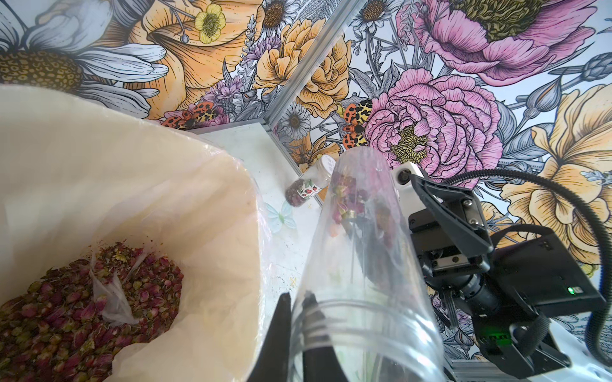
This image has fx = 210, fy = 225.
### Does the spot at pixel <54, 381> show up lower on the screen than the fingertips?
Yes

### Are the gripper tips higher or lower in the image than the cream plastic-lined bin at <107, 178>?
Lower

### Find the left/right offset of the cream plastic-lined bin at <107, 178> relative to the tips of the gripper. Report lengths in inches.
Left by 8 in

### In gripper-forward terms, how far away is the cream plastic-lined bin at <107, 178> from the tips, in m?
0.13 m

